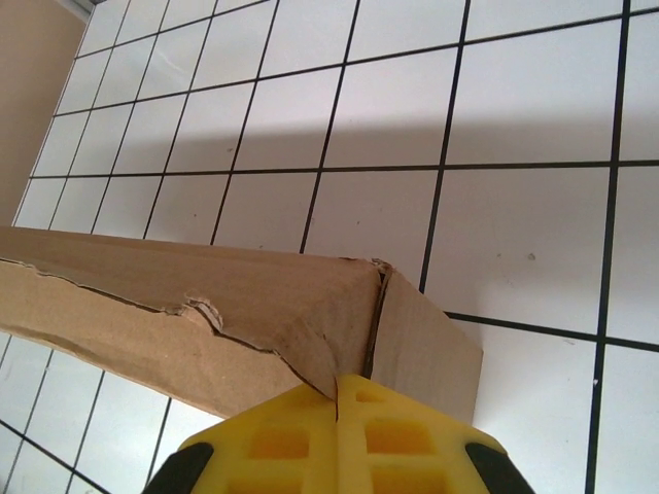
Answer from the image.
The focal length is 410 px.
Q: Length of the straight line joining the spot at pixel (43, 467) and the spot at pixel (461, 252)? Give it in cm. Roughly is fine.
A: 45 centimeters.
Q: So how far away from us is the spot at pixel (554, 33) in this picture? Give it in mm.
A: 268 millimeters.
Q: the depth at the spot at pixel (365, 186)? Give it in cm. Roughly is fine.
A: 31 centimeters.
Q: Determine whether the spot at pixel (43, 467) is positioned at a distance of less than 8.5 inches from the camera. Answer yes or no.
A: No.
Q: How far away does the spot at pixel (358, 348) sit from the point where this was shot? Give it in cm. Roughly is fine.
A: 10 centimeters.
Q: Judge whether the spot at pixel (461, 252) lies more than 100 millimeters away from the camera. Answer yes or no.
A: Yes.
